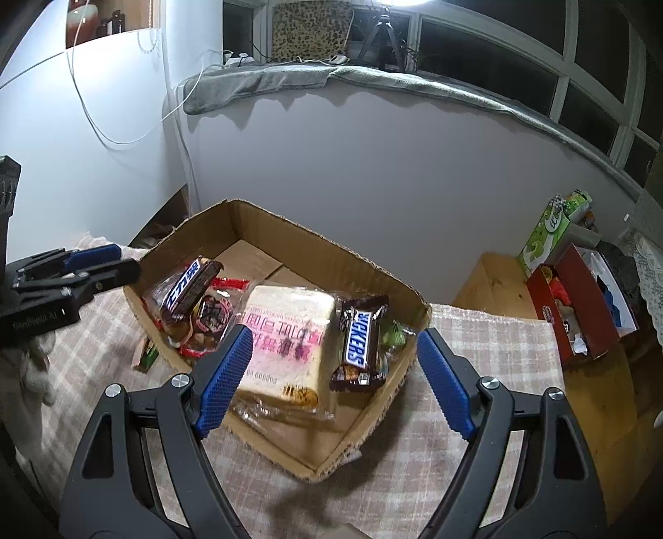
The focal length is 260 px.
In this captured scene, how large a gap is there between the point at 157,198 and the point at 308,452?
716 mm

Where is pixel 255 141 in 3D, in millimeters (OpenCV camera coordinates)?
(-196, -309, 582)

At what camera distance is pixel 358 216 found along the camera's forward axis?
2.281 feet

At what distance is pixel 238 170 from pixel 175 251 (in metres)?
0.477

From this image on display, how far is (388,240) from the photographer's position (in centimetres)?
73.5

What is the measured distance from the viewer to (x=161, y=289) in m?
0.217

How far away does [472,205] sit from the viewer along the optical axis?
0.603 meters

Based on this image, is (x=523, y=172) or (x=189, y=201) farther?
(x=189, y=201)

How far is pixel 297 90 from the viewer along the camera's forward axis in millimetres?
480

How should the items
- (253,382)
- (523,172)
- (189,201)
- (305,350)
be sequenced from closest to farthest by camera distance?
(253,382)
(305,350)
(523,172)
(189,201)

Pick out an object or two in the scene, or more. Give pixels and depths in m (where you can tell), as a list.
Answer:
- cardboard box (289, 232): 0.262 m
- green carton (551, 232): 0.521 m
- red box (580, 303)
- wrapped bread pack (285, 344): 0.190 m

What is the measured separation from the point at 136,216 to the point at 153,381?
0.522m

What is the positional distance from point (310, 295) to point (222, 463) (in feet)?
0.564

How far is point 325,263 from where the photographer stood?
0.254 metres

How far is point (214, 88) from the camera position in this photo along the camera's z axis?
47.8cm

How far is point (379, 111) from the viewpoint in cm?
48.8

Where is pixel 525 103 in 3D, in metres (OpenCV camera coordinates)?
(1.027, -0.848, 0.864)

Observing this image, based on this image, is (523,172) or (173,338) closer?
(173,338)
